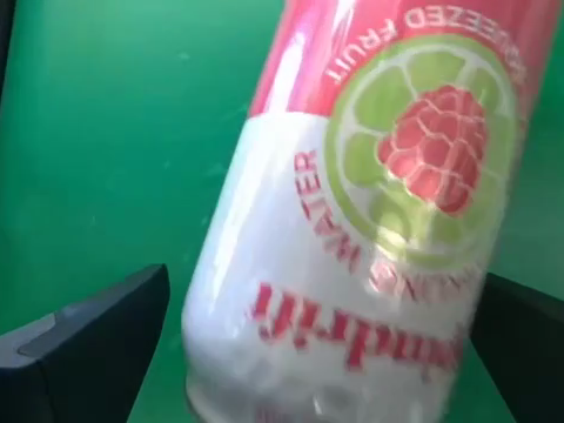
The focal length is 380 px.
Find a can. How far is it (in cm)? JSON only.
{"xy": [336, 288], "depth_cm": 6.3}
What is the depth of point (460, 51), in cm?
6.5
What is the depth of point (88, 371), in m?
0.068
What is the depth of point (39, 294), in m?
0.170
